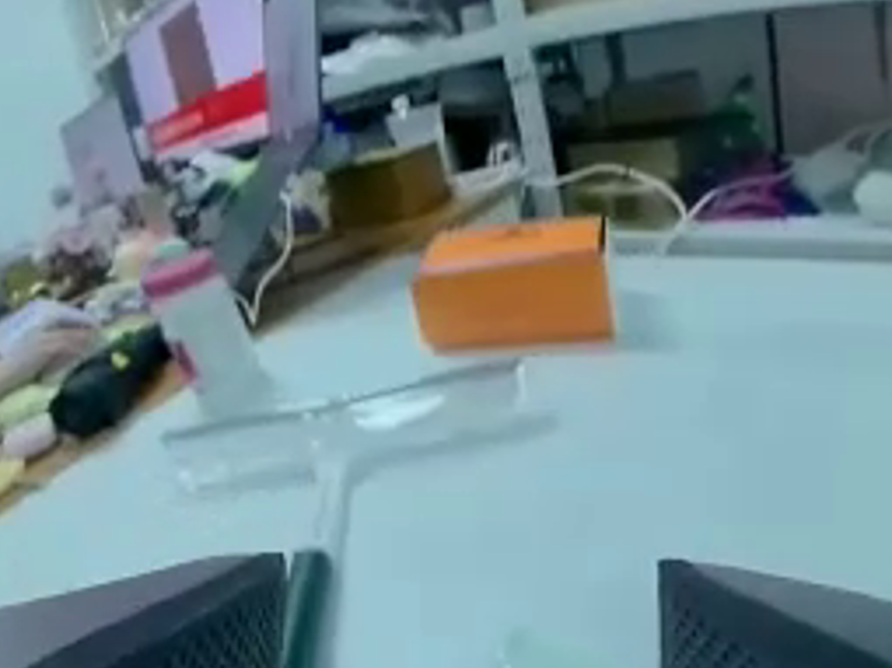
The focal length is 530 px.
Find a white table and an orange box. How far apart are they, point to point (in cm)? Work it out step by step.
White table: at (753, 424), depth: about 29.4 cm
Orange box: at (515, 285), depth: about 41.4 cm
Gap in the image plane: about 16.3 cm
Depth gap = 41.4 - 29.4 = 12.0 cm
Straight-line distance = sqrt(gap in the image plane^2 + depth gap^2) = sqrt(16.3^2 + 12.0^2) = 20.2 cm
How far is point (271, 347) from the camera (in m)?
0.552
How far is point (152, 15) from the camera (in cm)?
107.3
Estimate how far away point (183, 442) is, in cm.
34.7
